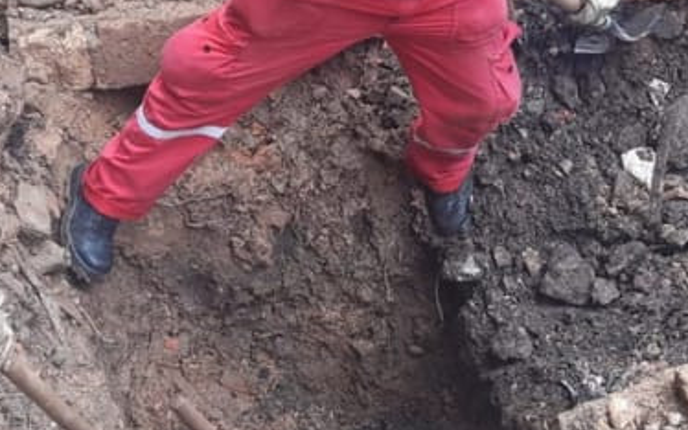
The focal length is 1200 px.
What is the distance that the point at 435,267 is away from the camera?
4.61m

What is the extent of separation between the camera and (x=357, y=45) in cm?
447

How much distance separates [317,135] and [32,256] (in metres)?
1.15

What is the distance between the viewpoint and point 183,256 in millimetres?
4592

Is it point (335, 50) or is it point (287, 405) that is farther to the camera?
point (287, 405)

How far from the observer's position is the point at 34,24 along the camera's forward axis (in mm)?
4327

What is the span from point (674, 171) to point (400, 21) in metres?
1.48

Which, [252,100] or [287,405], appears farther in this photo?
[287,405]

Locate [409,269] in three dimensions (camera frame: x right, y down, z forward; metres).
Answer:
(0.25, 0.21, 4.65)

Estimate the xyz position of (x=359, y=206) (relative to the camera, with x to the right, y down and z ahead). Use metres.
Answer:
(0.06, -0.03, 4.60)

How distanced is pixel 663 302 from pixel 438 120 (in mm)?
989

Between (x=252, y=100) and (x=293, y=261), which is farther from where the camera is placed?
(x=293, y=261)

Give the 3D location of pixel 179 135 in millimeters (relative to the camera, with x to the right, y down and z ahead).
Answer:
(-531, -259, 3849)

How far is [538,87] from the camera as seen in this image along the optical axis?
14.9ft

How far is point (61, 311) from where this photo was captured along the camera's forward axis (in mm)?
4053

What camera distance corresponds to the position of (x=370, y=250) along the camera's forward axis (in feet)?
15.2

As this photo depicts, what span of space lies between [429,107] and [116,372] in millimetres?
1467

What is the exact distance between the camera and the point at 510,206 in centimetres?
449

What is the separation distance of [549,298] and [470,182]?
0.52 m

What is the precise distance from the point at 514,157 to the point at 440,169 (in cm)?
42

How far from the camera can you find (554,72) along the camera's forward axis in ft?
15.0
